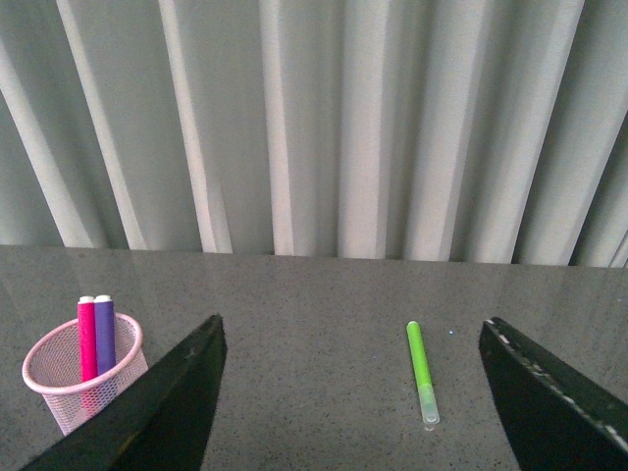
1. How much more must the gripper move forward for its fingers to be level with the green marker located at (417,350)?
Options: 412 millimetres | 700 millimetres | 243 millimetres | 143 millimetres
243 millimetres
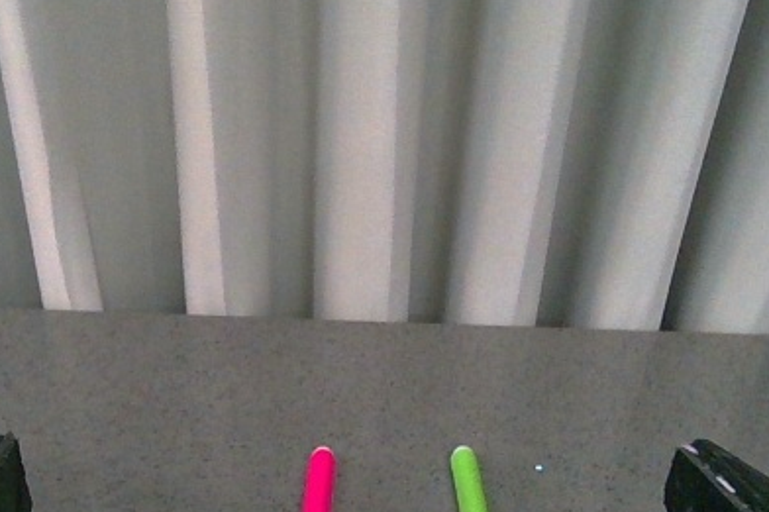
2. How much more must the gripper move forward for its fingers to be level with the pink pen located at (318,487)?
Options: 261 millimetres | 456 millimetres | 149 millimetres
261 millimetres
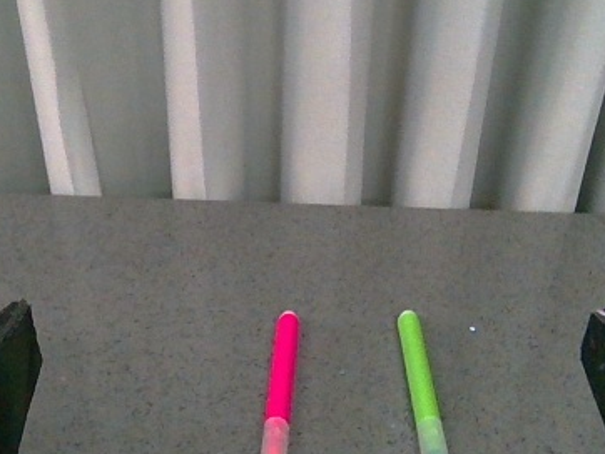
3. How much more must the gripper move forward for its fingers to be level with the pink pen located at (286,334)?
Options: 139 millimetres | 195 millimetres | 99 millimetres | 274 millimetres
274 millimetres
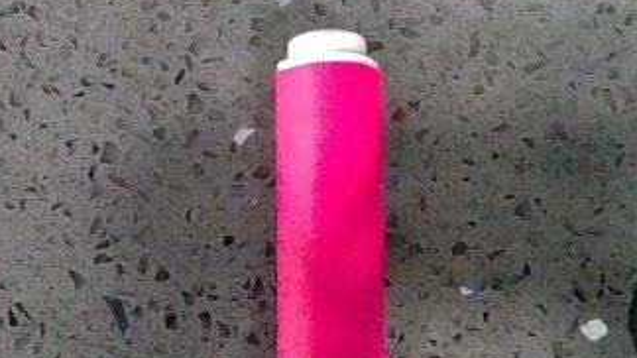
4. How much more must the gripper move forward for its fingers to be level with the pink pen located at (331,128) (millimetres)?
16 millimetres
